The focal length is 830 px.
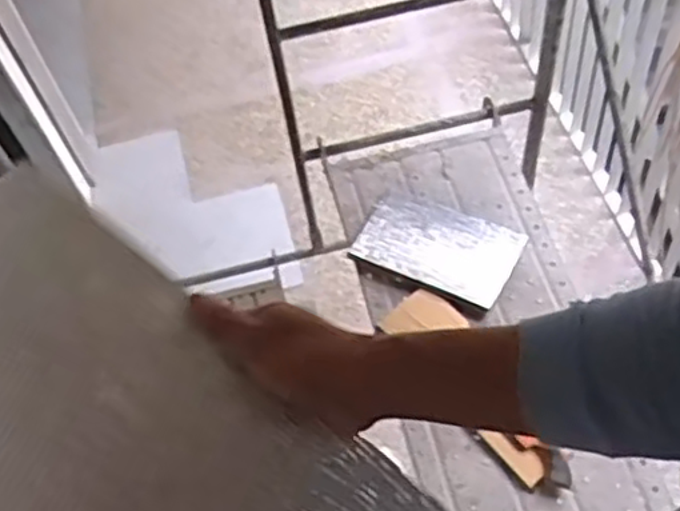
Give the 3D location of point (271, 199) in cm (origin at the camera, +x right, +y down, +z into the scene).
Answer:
(-22.9, -18.6, 284.7)

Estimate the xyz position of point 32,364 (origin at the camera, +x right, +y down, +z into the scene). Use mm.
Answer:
(-189, 69, 523)

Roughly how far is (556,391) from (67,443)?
291mm

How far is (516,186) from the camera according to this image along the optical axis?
1750 millimetres

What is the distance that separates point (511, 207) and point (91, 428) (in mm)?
1328

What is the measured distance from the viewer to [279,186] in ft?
9.55

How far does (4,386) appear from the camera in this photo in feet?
1.68

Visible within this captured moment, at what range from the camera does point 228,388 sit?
0.54 m

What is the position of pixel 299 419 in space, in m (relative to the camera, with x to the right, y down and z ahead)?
(-0.026, 0.109, 0.545)

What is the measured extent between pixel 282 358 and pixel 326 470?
0.289 ft

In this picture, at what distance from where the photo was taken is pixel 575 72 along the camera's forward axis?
8.612ft

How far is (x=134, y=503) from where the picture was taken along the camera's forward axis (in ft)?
1.63

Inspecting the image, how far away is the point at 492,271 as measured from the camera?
1.60 m

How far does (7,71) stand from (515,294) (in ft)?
5.71

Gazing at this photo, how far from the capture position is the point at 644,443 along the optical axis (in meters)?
0.45

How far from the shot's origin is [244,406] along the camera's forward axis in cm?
54.1

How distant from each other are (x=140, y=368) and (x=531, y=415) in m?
0.24
